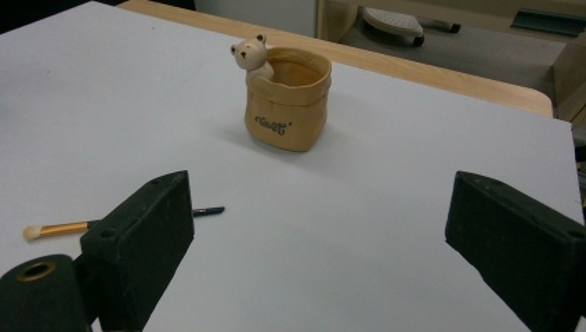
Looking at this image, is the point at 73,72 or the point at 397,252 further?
the point at 73,72

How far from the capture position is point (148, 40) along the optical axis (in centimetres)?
47.5

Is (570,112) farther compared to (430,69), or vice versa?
(570,112)

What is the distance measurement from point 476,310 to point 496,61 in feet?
6.339

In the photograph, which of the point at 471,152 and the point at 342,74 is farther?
the point at 342,74

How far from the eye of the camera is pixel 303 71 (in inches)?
11.79

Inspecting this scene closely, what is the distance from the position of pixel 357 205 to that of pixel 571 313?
19.5 cm

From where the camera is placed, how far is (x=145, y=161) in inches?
11.62

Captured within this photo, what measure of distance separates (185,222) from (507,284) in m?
0.088

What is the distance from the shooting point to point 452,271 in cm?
21.7

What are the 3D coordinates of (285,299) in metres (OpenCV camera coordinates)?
(-0.005, 0.091, 0.205)

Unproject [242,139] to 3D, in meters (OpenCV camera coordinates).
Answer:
(-0.052, -0.028, 0.316)

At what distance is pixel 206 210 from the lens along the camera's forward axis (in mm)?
250

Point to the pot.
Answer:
(288, 107)

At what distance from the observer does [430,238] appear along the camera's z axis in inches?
9.27

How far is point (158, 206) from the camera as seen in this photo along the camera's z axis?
2.91 inches

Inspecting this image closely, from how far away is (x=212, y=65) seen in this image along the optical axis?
0.421m

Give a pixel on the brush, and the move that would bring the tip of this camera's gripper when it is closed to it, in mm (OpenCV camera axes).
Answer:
(62, 226), offset (-191, 42, 125)

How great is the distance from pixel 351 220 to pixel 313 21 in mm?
1444
